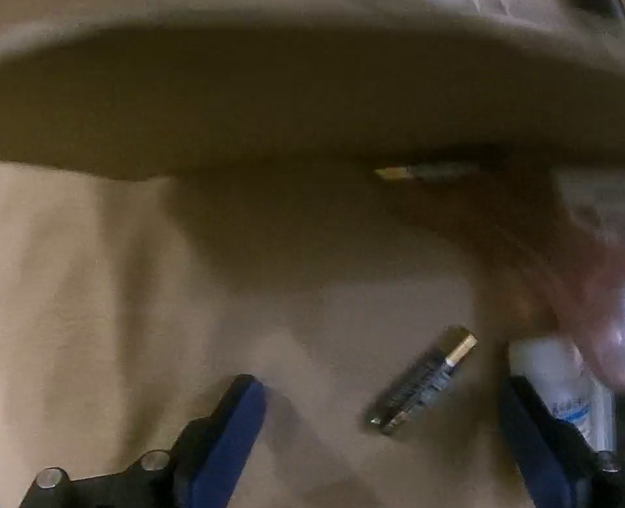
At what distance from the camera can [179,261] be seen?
12.3 cm

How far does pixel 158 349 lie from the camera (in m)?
0.121

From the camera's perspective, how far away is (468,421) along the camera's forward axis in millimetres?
115

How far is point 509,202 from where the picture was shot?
0.114 m

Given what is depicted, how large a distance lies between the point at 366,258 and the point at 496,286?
4.3cm

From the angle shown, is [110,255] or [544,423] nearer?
[544,423]

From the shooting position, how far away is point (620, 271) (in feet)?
0.336

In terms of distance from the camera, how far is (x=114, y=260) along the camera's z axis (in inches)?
4.88

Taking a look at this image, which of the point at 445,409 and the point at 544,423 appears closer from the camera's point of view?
the point at 544,423

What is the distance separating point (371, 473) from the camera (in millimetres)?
115

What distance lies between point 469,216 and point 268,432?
0.094 metres

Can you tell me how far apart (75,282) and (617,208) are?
0.194 metres

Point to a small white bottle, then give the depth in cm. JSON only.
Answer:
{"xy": [559, 384], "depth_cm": 9.9}

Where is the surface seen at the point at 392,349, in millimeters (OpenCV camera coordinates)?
(24, 29, 119)

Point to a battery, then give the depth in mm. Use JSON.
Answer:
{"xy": [425, 384], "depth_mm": 116}

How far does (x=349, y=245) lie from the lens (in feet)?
0.399

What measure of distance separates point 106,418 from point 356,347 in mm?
91

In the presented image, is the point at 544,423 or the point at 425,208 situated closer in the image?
the point at 544,423

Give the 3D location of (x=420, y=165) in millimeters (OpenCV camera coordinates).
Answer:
(33, -28, 120)
